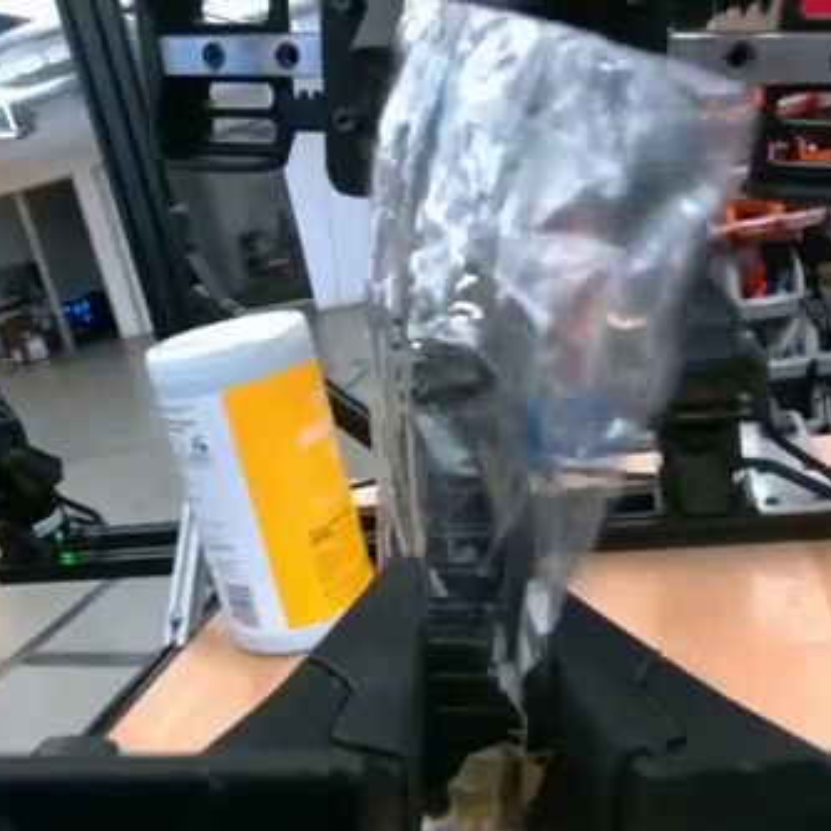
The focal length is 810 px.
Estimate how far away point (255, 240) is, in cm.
493.0
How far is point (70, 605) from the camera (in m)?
2.765
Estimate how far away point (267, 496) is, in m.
0.500
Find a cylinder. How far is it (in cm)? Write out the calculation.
Pixel: (237, 376)
Endpoints: (191, 507), (342, 462)
Apparent size = sqrt((342 - 191)^2 + (507 - 462)^2) = 158 px
Physical size: about 10.0 cm
Depth = focal length * physical size / apparent size = 810 * 10.0 / 158 = 51.3 cm
